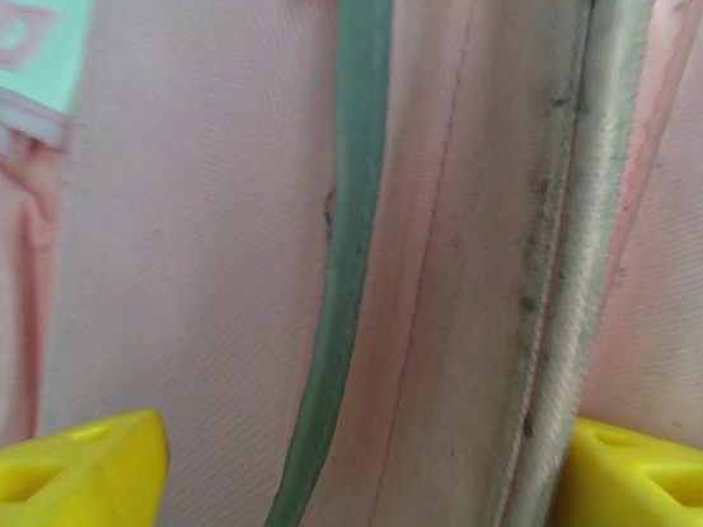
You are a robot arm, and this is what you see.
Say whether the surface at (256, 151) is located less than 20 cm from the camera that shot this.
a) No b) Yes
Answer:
b
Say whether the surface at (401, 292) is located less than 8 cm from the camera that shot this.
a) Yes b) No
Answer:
b
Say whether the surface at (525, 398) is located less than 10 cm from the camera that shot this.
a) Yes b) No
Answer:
a
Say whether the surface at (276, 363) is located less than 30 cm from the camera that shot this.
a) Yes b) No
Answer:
a
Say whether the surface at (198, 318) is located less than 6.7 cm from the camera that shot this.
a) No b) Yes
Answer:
a
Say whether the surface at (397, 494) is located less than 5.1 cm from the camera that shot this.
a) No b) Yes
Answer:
a
